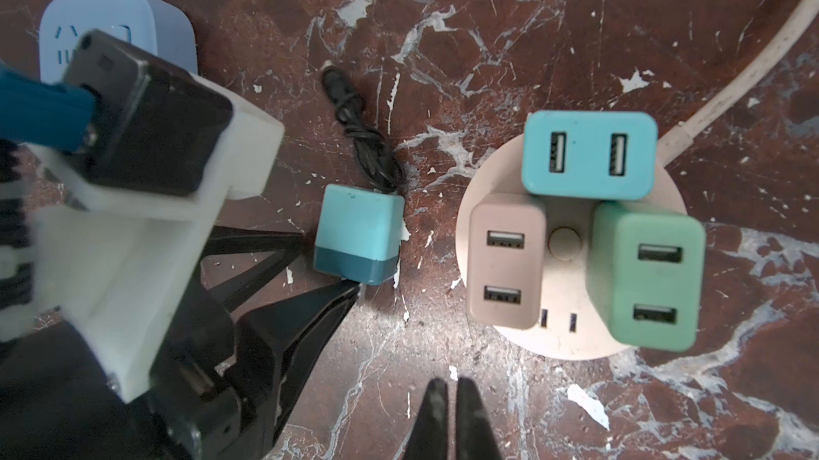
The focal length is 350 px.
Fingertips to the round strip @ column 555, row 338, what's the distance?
0.085 metres.

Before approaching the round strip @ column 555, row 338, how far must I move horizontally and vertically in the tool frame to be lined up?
0.048 metres right and 0.042 metres down.

